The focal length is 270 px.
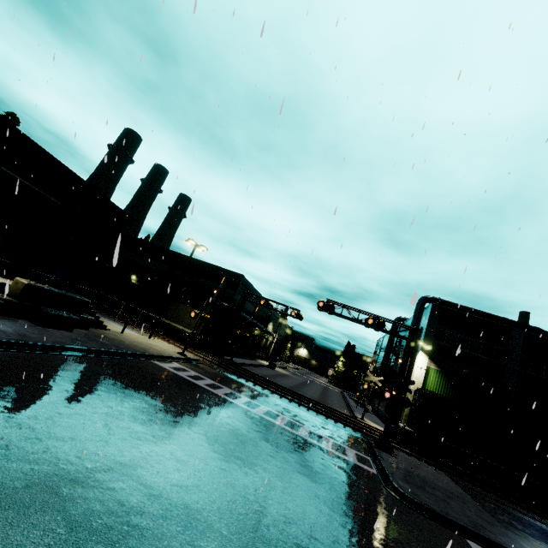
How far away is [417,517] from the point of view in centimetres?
1041

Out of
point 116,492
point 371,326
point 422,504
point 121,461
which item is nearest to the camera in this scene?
point 116,492

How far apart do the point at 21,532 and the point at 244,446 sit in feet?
24.2

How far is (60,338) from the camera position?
13414 millimetres

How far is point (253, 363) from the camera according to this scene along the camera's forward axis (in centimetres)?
4447

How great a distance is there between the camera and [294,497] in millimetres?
8141

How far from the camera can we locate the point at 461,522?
10922 millimetres

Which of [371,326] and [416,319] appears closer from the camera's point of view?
[371,326]

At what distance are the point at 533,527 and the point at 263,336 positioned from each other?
44.7 meters

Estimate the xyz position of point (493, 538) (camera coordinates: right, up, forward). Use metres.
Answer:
(8.62, -10.36, 10.75)

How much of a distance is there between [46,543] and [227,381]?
1829 centimetres

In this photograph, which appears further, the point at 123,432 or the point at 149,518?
the point at 123,432

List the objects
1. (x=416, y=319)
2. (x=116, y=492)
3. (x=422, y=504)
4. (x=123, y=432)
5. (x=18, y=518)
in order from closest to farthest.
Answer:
(x=18, y=518)
(x=116, y=492)
(x=123, y=432)
(x=422, y=504)
(x=416, y=319)

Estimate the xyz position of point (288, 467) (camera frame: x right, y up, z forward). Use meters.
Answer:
(0.55, -7.15, 10.15)

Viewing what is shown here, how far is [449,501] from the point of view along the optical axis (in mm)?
13250

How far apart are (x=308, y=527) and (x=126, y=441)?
17.2ft

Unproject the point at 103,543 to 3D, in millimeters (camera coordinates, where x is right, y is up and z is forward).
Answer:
(-2684, -4231, 4305)

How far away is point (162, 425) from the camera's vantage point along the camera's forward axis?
9.27 m

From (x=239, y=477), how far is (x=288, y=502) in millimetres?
1546

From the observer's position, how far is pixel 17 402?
7.11 m

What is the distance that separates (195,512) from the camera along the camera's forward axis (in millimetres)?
5820

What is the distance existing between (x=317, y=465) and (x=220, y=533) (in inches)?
285

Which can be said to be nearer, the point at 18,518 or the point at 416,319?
the point at 18,518
